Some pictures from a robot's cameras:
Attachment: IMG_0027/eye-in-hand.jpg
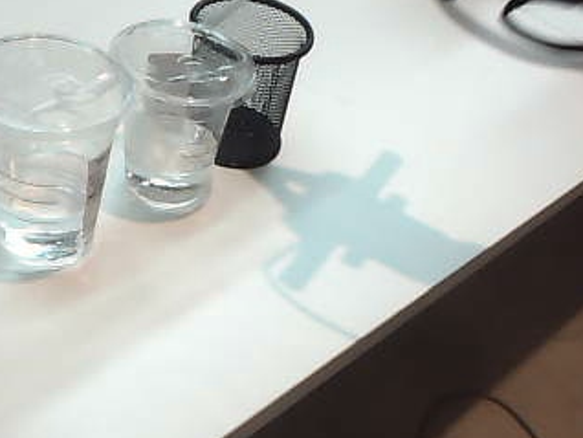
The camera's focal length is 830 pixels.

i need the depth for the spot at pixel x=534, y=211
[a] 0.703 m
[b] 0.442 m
a
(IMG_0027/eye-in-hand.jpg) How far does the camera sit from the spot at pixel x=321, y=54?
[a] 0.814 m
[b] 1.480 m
a
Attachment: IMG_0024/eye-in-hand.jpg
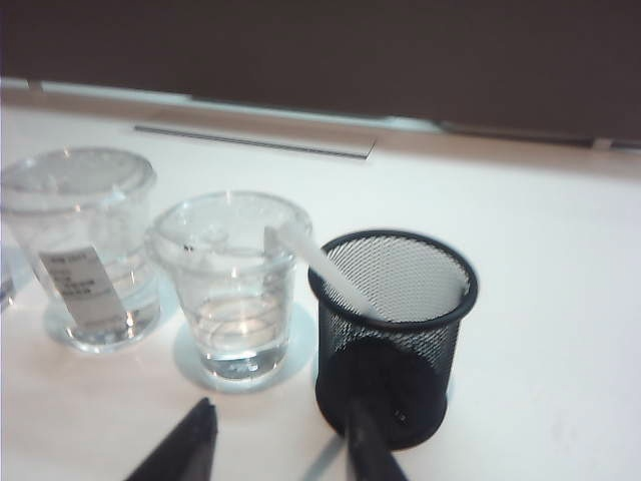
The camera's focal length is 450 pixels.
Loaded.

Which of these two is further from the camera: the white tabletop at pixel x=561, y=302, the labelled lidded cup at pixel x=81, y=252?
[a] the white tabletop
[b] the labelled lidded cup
a
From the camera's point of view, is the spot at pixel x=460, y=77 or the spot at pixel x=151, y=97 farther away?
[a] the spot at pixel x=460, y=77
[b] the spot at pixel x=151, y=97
b
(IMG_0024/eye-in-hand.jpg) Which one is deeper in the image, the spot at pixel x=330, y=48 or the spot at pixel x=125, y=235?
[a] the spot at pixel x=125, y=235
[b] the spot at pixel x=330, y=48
b
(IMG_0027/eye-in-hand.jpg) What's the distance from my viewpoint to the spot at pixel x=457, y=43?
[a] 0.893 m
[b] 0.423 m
a
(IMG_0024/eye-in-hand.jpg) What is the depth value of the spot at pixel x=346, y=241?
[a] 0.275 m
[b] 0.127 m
a
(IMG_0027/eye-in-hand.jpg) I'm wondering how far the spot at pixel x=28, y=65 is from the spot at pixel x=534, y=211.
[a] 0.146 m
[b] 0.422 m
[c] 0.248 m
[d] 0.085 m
b
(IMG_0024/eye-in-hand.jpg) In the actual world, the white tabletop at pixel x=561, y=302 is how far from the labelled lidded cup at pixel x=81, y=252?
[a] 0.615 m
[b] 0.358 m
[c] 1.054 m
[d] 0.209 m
b
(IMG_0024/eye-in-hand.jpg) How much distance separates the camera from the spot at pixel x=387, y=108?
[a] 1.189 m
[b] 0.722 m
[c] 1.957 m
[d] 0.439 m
b
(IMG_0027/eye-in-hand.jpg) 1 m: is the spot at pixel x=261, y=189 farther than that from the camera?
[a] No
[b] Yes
a
